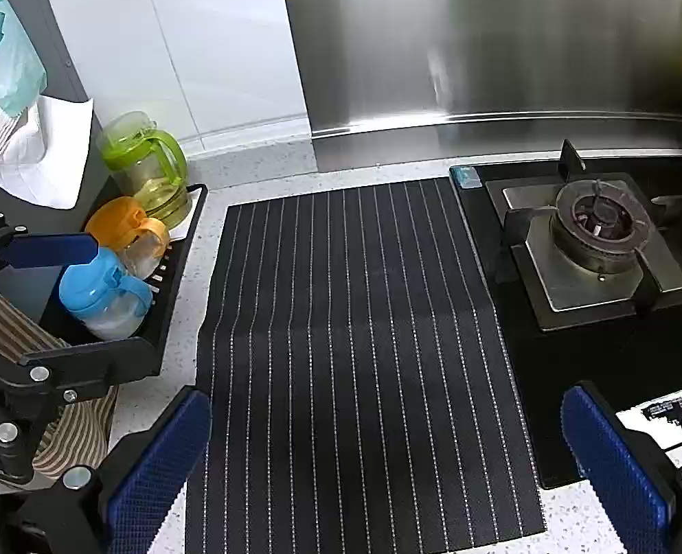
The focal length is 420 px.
d_depth(the spot at pixel (78,87), the spot at pixel (267,497)): 12.5 centimeters
farther of the spot at pixel (450,395) and the spot at pixel (492,200): the spot at pixel (492,200)
the spot at pixel (78,87) ↔ the blue bottle at (106,300) distance: 30.0 centimeters
viewer distance to the blue bottle at (106,300): 39.7 centimeters
